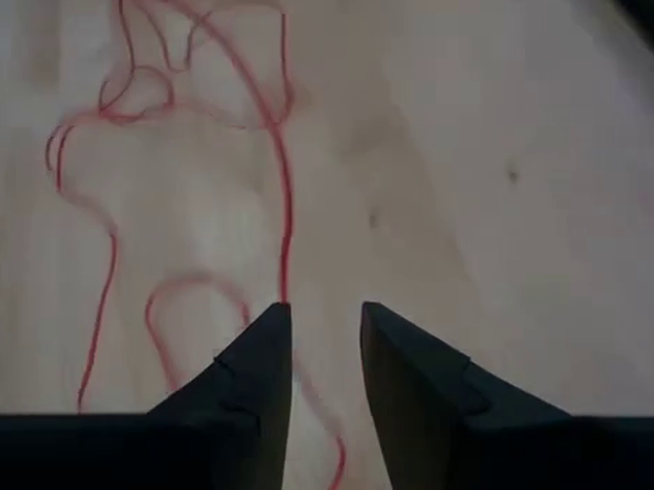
**If I'm looking through this camera, how far away is the spot at pixel column 341, row 226 (m)?**
0.236 m

**What's the depth of the spot at pixel column 166, row 316 in this frame (m)?**
0.231 m

**Is the spot at pixel column 359, row 32 out past 0.1 m from the camera? Answer yes or no.**
Yes

